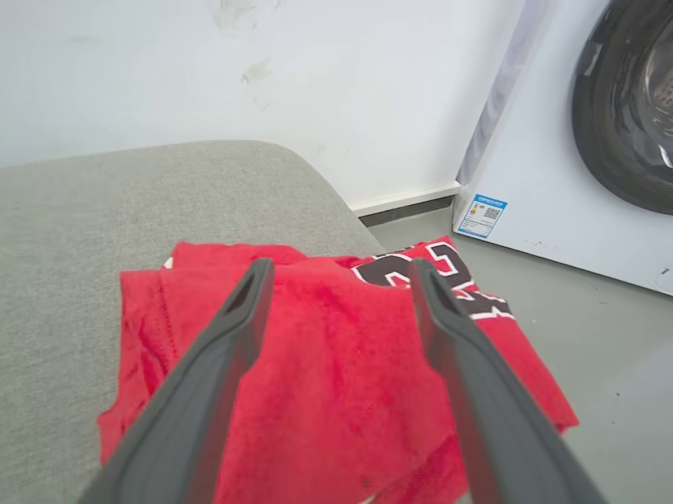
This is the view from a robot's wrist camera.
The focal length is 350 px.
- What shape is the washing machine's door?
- Round
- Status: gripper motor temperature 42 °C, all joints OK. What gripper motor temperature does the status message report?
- The gripper motor temperature is reported as 42 °C.
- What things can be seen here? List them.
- Red cloth, grey fabric surface, washing machine, wall, floor, gripper fingers
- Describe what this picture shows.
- A two-fingered gripper is positioned over a red cloth with black and white markings, which lies partly on a grey fabric surface near a white wall and a front-loading washing machine.
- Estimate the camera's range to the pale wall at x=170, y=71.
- 43.4 cm
